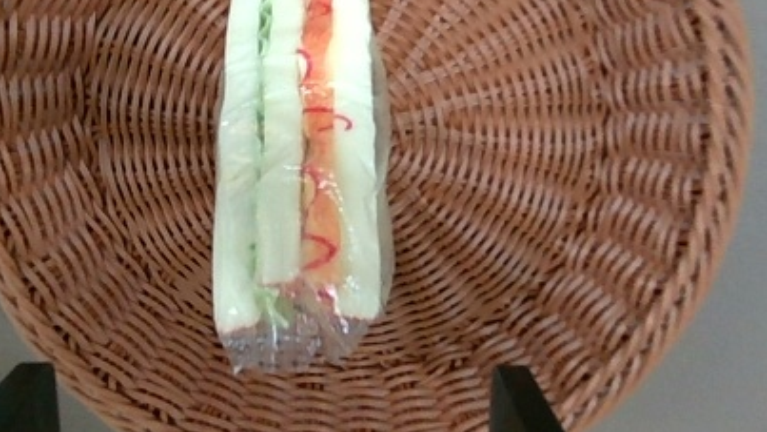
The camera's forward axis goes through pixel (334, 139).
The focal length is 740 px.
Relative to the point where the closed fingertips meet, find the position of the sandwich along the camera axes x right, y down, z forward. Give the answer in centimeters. (0.2, -5.0, 5.9)
